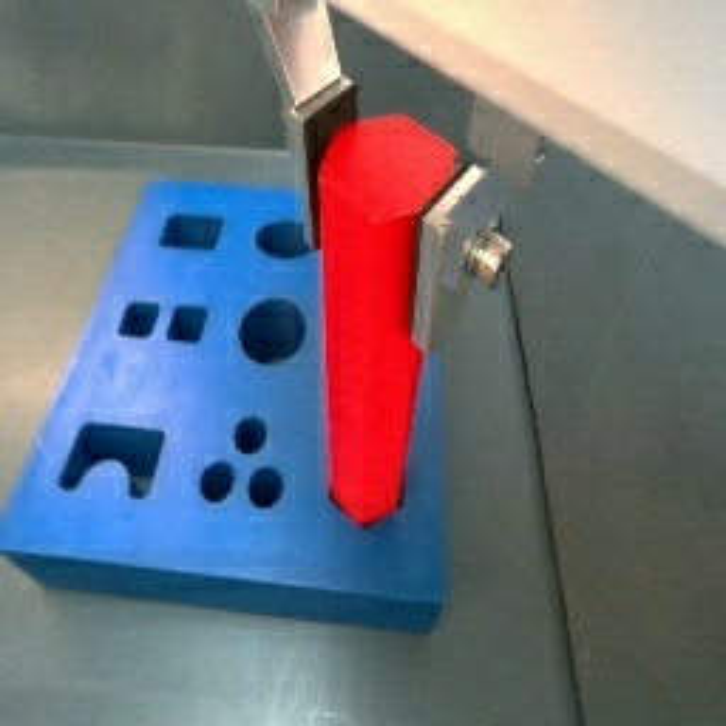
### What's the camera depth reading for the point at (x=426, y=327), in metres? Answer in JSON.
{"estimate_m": 0.129}

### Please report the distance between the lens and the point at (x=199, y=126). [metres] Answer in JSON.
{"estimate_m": 0.456}

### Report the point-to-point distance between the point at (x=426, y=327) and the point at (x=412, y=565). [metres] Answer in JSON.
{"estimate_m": 0.125}

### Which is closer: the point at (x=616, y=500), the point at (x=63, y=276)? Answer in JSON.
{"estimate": "point at (x=616, y=500)"}

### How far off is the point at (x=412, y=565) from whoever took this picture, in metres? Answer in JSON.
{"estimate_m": 0.221}

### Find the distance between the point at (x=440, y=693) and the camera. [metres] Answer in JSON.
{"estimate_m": 0.240}

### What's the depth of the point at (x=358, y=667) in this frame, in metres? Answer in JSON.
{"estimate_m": 0.245}

